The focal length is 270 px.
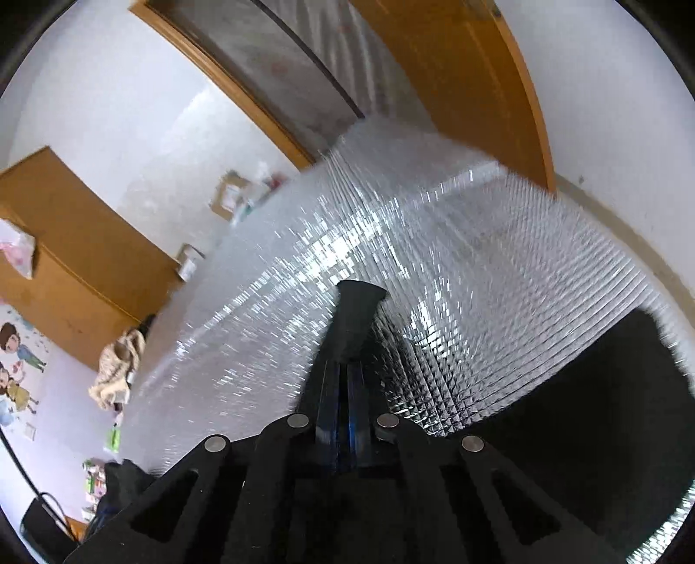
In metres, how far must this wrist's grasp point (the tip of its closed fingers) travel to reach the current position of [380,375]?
0.059

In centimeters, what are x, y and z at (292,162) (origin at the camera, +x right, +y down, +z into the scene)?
(-27.5, -68.7, 122.0)

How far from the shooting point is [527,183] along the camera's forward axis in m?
0.189

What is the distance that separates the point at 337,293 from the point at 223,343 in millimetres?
197

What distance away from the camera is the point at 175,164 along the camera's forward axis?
3.501 feet

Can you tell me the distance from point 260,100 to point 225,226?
0.761 metres

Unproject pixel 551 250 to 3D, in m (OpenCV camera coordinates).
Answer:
(0.145, -0.034, 0.146)

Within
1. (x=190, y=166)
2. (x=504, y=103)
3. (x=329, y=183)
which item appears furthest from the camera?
(x=190, y=166)

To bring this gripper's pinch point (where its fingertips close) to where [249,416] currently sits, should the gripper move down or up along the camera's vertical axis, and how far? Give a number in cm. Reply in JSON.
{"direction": "down", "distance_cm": 8.0}

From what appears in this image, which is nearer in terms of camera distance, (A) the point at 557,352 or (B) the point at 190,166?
(A) the point at 557,352

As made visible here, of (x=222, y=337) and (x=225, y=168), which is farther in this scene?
(x=225, y=168)

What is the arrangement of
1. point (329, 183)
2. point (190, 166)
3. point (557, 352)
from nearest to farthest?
1. point (557, 352)
2. point (329, 183)
3. point (190, 166)

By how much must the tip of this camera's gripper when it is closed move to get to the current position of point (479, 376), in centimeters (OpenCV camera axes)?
(7.7, 1.0, 1.0)

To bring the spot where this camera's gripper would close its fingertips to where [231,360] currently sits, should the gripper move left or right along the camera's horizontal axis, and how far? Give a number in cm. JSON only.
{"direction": "left", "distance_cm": 14.2}

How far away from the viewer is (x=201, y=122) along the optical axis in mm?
957

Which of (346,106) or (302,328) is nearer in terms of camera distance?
(302,328)

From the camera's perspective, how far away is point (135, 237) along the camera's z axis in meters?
1.201

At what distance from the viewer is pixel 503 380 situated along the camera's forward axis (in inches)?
5.08

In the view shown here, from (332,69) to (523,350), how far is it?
1.635m

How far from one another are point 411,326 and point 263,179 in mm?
1261

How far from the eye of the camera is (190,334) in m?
0.437

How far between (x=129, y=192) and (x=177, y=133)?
1.542 feet

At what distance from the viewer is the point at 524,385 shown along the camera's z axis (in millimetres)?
120

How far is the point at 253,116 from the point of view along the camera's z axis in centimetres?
100.6

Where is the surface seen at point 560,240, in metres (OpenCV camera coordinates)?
(0.155, -0.042, 0.145)

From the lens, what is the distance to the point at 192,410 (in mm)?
302

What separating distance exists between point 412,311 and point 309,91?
154.4 cm
